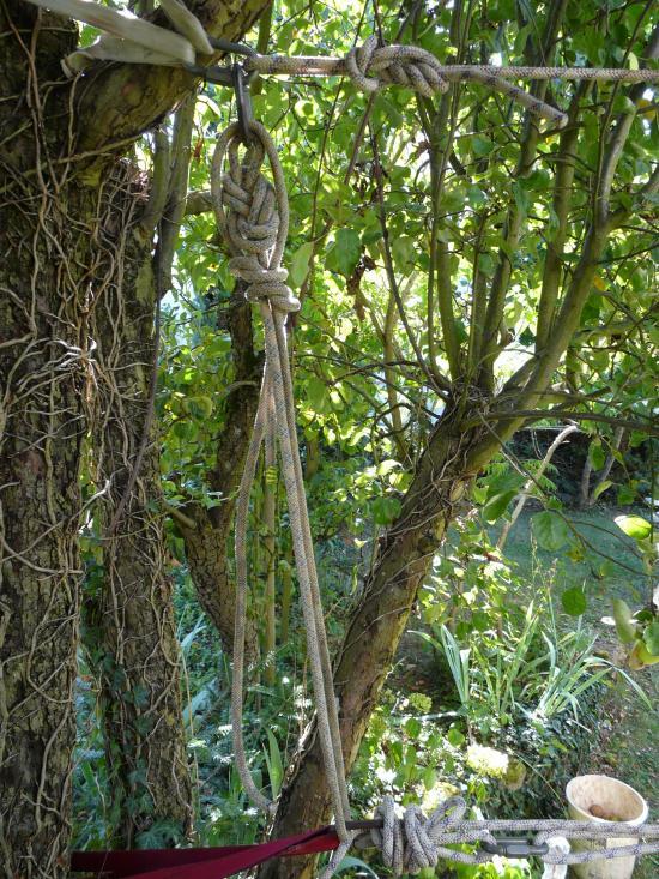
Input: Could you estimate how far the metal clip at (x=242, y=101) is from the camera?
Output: ~1.25 m
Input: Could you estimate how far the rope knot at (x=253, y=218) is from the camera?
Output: ~1.31 m
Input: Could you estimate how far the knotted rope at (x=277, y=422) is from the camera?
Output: ~1.36 m
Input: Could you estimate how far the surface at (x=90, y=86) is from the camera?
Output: ~1.55 m
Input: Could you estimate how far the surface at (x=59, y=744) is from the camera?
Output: ~1.68 m
